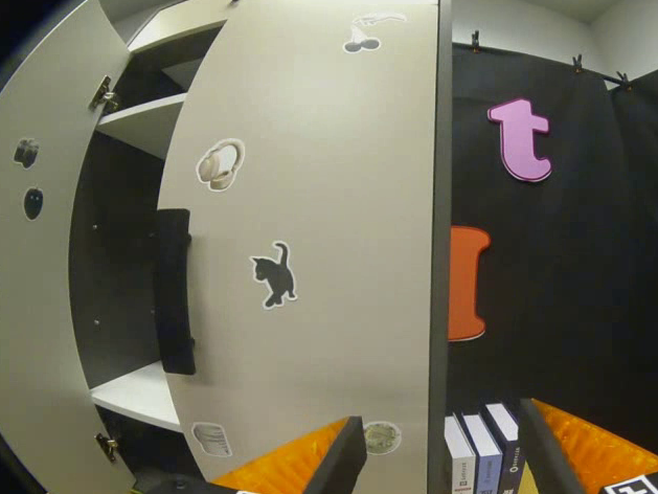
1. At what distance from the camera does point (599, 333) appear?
Maybe 65.9 cm.
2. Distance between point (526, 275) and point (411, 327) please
60.9 cm
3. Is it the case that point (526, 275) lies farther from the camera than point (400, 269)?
Yep
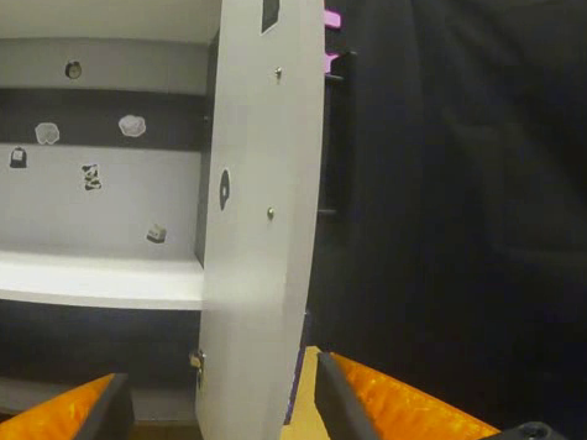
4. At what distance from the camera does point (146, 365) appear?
Maybe 62.3 cm.
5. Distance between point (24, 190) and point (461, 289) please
112.2 cm
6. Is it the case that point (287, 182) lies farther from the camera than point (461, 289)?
Nope
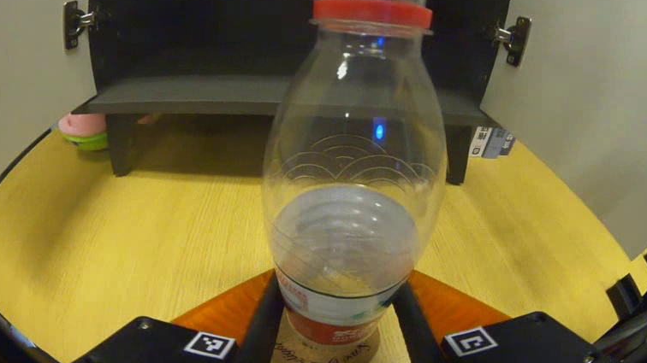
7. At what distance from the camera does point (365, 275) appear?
Maybe 9.2 cm.
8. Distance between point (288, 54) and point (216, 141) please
19.1 cm
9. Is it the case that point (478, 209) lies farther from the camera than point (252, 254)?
Yep
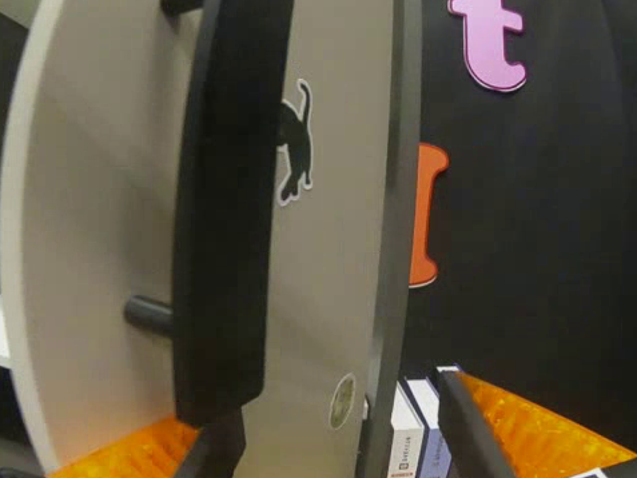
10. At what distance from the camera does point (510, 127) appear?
Maybe 81.0 cm.
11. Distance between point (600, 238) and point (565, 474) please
95.7 cm
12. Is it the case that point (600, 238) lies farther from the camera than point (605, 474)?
Yep
